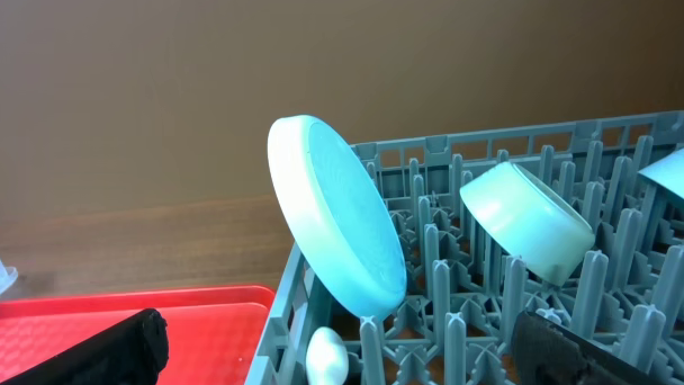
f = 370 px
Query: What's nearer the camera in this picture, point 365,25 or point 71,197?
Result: Point 365,25.
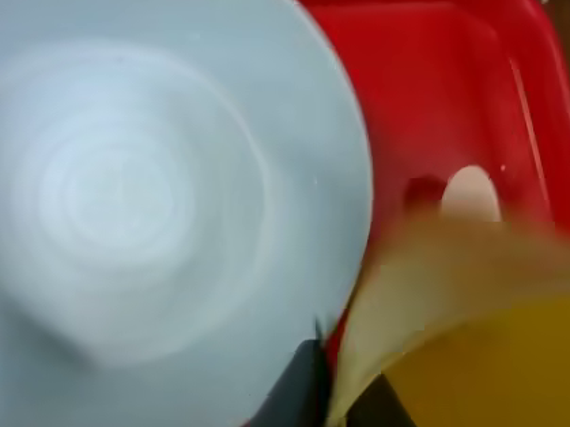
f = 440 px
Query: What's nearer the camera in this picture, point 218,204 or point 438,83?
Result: Point 218,204.
